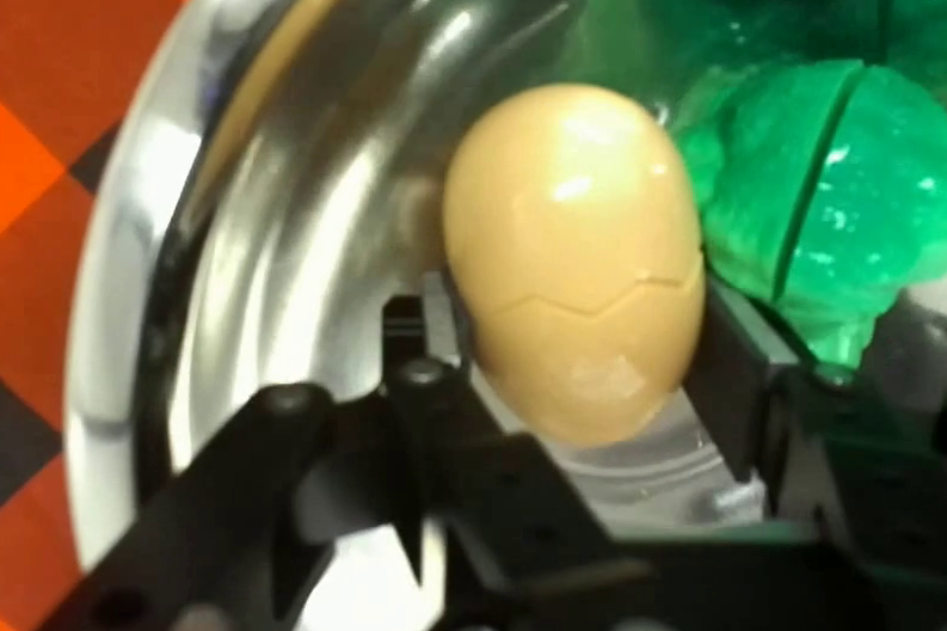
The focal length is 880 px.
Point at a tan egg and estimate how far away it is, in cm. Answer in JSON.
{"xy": [573, 240], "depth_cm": 13.4}
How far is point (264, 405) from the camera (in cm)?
11.6
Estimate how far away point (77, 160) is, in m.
0.179
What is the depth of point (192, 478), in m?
0.103
